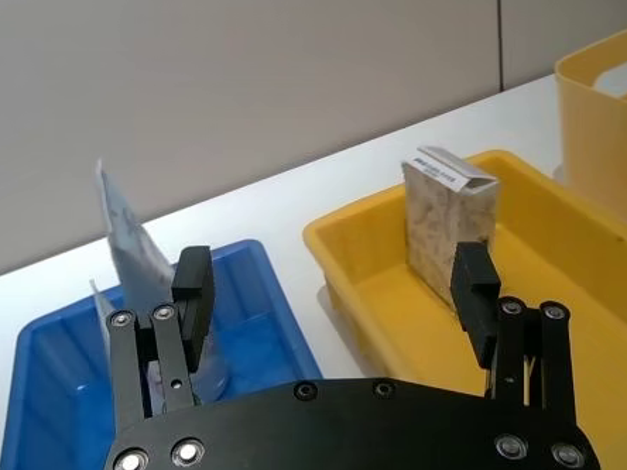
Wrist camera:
### Checking: how far is the spot at <178, 449> from the spot at <572, 109>? Give it in cm. A rough figure will do. Digits only.
41

### Measure how far the spot at <284, 249> and the spot at <291, 203> are from each other. Give it in cm. A rough figure will do. Digits only.
7

### What distance separates the spot at <38, 127> from the camera? Give it in cm. A rough figure will do. Digits only.
48

### Need depth of the spot at <284, 249> from the camera. Give it in cm. A rough figure will do. Digits only.
53

### Please report the distance between the lens and the spot at <572, 109>. Give it in cm. A rough figure will do. Digits only.
43

### Could you estimate how far the spot at <178, 449> is from the camera? Give it in cm. A rough figure will do. Digits only.
12

